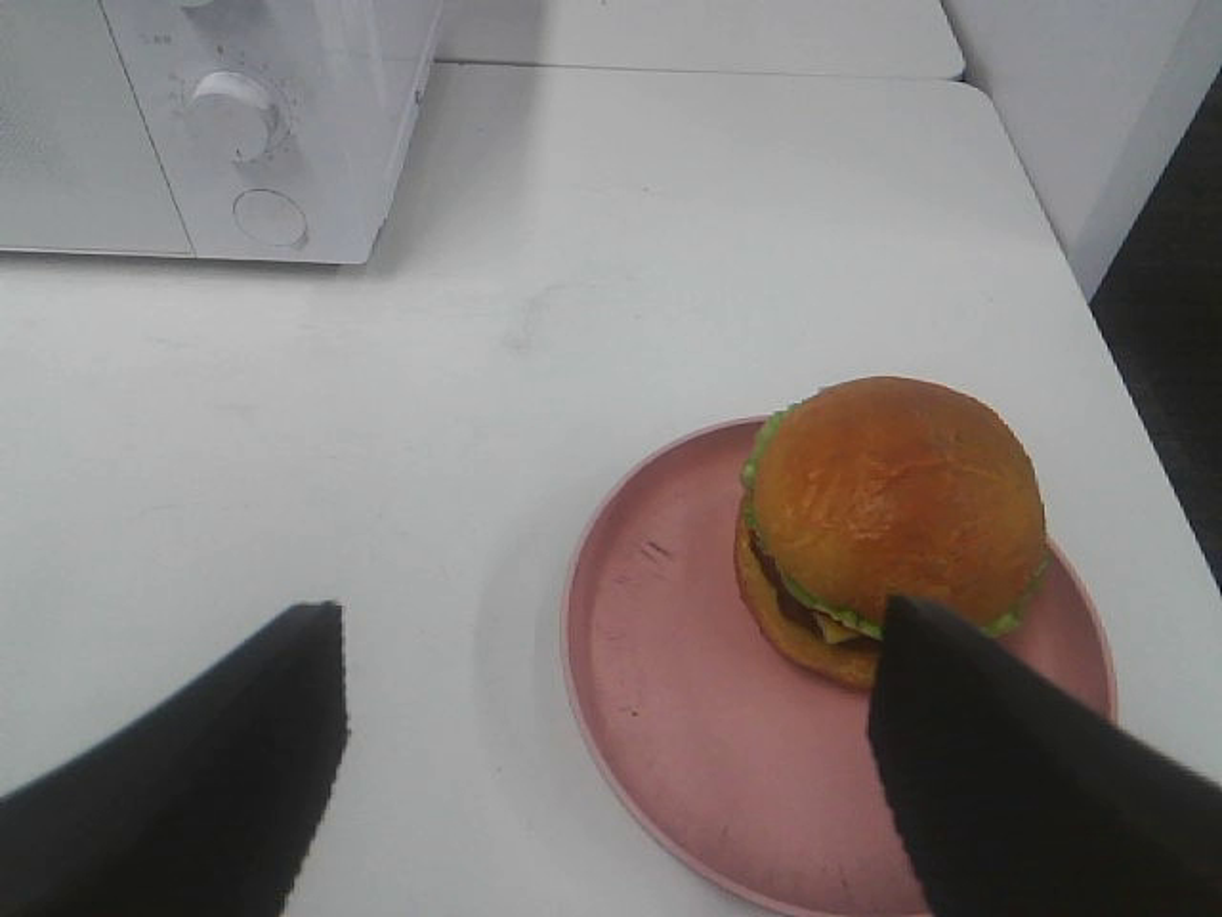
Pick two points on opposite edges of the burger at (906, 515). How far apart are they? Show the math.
Actual size: about 11.3 cm
Edges: (740, 581), (1031, 466)
Size in pixels = sqrt((1031 - 740)^2 + (581 - 466)^2) = 313 px
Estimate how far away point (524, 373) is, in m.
0.472
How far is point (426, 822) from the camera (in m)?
0.324
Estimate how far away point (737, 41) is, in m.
0.692
